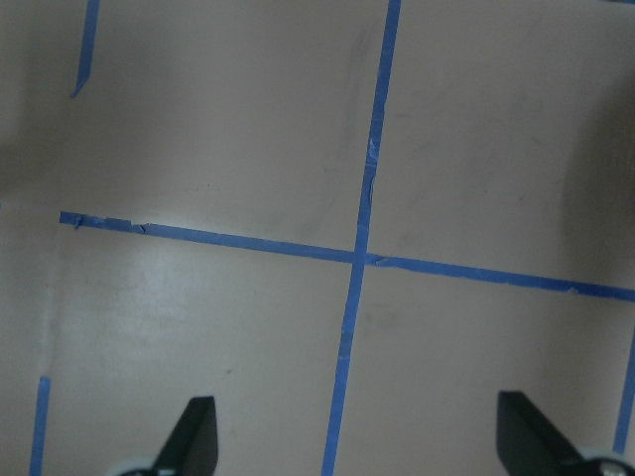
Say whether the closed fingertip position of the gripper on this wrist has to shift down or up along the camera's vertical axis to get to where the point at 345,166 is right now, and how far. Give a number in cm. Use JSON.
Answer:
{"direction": "up", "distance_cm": 11.6}

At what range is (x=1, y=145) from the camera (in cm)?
37.8

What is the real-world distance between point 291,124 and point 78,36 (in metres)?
0.19

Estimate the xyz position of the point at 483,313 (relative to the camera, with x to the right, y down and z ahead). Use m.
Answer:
(0.134, 0.062, 0.377)

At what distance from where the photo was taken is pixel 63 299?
1.255 ft

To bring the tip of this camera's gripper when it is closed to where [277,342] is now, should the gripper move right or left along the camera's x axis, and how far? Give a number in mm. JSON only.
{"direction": "left", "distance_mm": 47}

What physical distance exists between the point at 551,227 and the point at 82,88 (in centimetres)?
39.7

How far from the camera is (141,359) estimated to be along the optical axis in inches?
15.09

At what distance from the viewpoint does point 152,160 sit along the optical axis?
37.6 centimetres

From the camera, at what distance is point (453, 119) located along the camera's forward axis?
0.37m

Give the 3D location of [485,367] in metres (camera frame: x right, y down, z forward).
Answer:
(0.136, 0.106, 0.379)

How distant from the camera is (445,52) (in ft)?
1.21

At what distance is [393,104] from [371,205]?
0.08m

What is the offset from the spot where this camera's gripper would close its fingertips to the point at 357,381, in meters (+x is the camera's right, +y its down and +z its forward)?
(0.020, 0.061, 0.221)

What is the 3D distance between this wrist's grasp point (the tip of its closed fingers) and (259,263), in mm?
229

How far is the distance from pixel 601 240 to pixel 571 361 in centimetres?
10.2

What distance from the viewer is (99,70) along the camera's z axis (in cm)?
37.4

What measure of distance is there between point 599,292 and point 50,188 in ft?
1.50

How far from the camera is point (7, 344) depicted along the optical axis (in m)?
0.39

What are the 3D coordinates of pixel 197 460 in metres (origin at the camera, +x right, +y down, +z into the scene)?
(-0.033, 0.060, 0.123)

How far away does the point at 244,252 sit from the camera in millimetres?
378

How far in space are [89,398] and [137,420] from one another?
44mm
